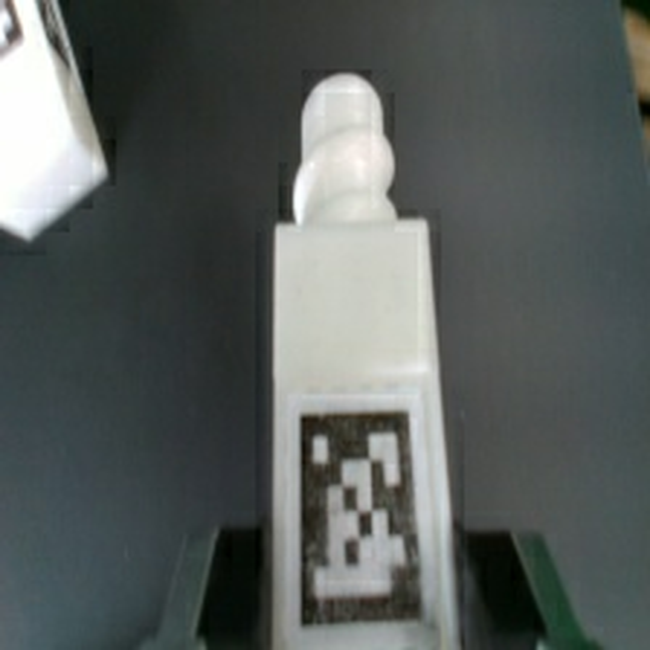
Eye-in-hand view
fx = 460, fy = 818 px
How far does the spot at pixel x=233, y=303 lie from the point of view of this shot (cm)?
16.9
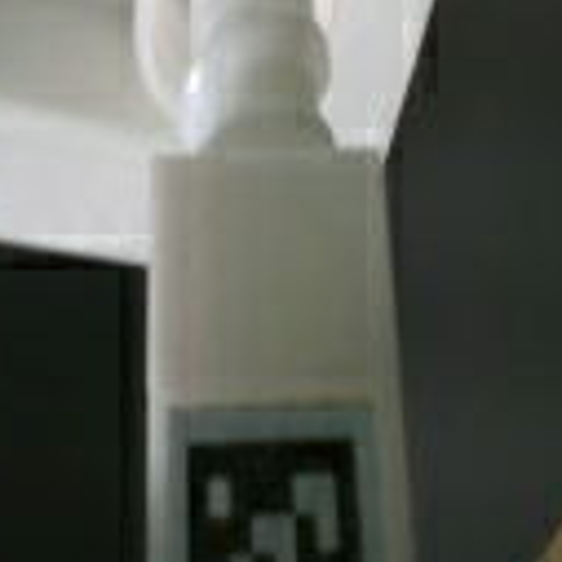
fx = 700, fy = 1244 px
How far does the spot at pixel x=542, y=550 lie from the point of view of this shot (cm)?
33.4
